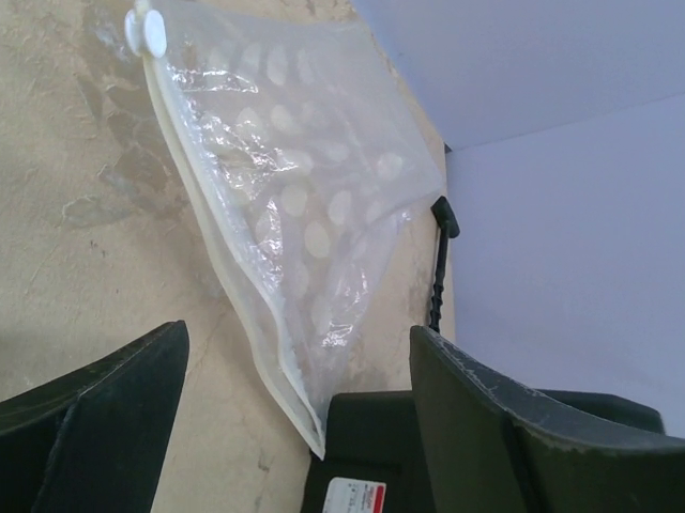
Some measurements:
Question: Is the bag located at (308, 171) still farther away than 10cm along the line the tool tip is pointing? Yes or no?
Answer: Yes

